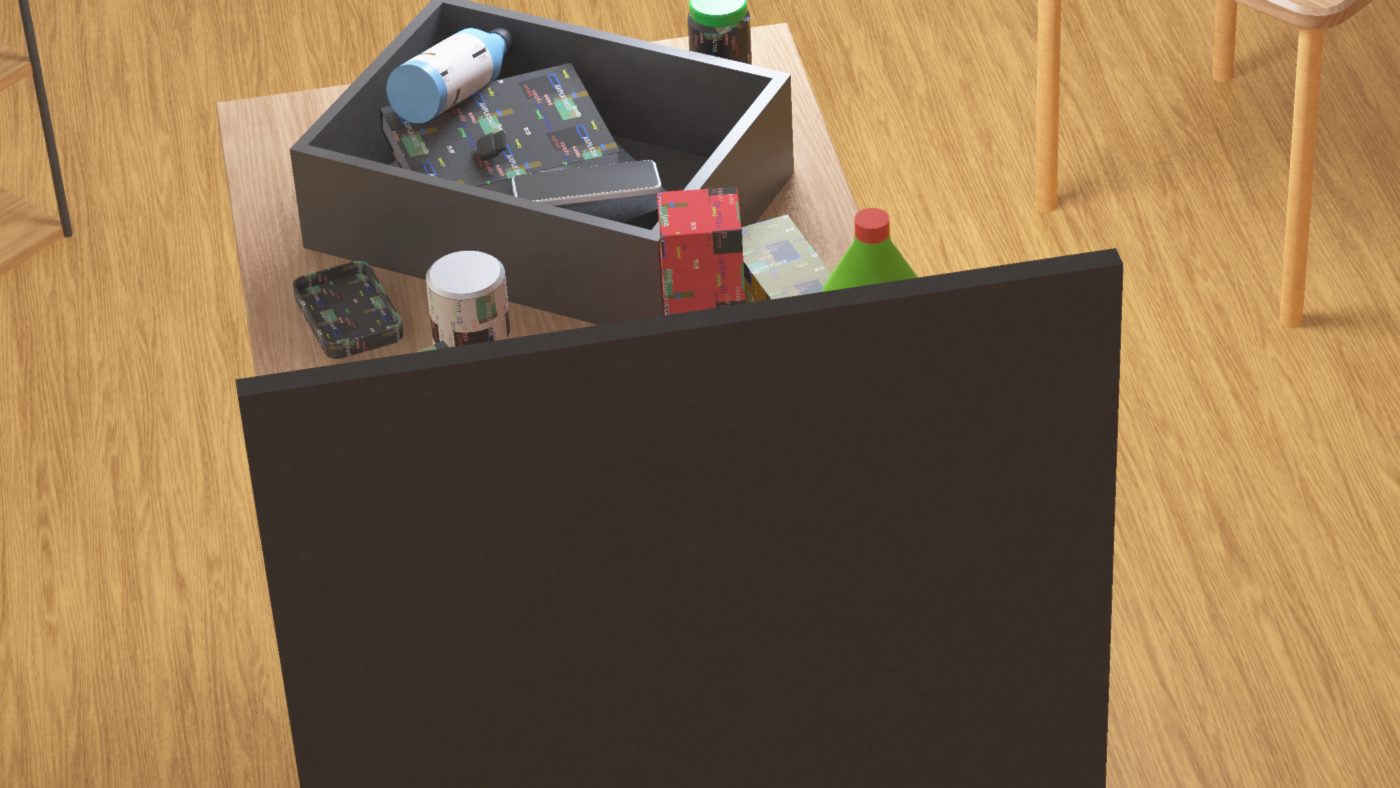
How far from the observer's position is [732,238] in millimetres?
3267

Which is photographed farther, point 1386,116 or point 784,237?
point 1386,116

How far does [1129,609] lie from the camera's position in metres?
4.090

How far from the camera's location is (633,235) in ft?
11.260

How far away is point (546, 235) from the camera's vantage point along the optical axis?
11.426 feet

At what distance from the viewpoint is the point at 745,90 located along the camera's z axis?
143.74 inches

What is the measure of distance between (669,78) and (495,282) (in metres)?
0.390

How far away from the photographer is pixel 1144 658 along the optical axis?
13.211 feet

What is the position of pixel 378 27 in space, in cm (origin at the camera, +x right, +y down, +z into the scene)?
(-44.7, -50.9, 508.8)

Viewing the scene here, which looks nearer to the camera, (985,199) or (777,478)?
(777,478)

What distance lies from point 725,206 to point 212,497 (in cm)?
121.9

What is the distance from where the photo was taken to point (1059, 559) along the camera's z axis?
2782 mm

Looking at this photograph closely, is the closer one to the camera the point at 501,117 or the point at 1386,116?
the point at 501,117

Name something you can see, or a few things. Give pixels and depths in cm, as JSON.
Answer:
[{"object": "phone", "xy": [589, 183], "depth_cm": 355.6}, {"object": "can", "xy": [468, 299], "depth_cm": 339.0}]

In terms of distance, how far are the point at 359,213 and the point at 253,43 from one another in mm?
1551

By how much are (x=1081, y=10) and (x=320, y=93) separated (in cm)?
151.8

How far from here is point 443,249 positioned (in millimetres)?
3556

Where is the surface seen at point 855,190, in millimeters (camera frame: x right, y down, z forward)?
(201, -263, 4736)
